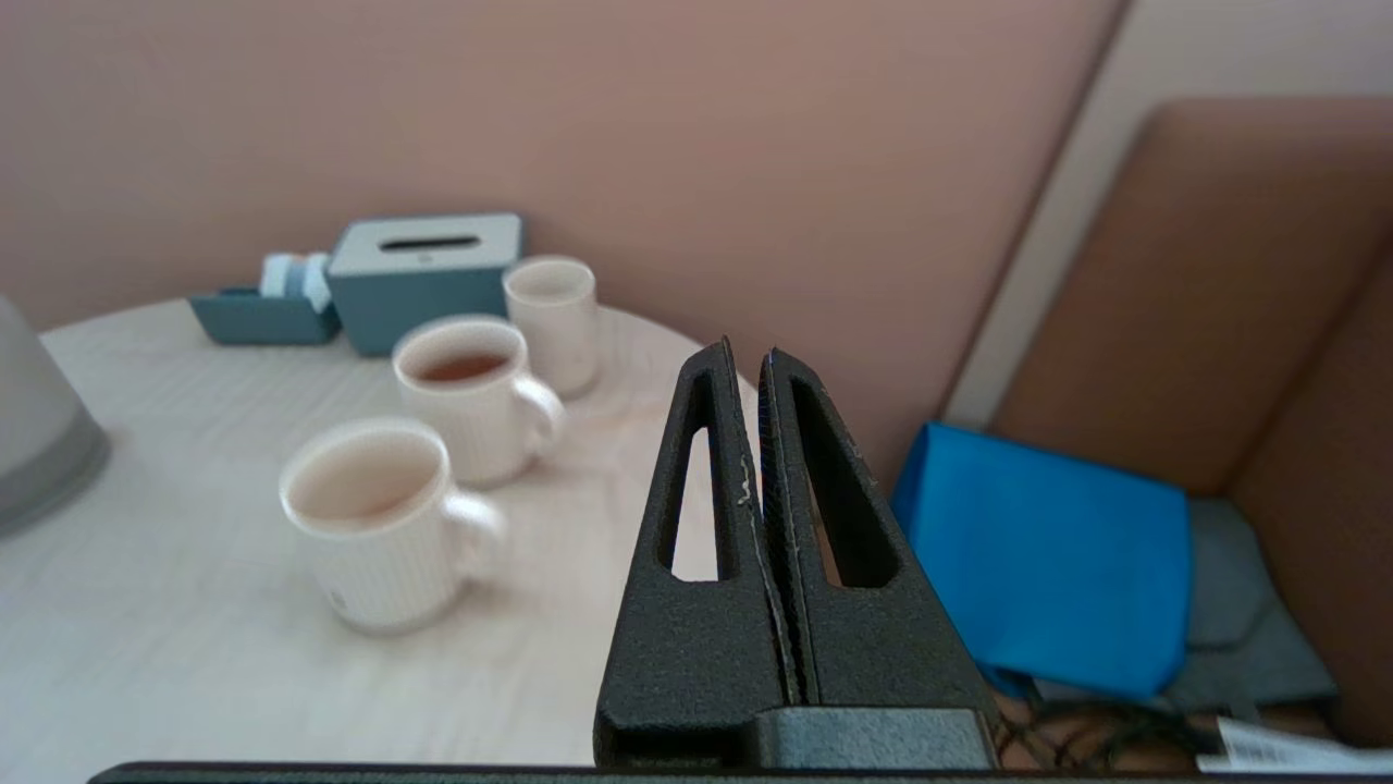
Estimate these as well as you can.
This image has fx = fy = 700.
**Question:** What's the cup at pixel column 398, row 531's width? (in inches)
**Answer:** 3.8in

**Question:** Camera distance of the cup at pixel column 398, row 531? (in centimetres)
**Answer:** 38.7cm

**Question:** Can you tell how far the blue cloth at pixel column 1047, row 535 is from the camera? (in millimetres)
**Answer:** 748mm

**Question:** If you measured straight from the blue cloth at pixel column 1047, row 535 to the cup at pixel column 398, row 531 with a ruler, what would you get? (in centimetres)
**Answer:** 65.7cm

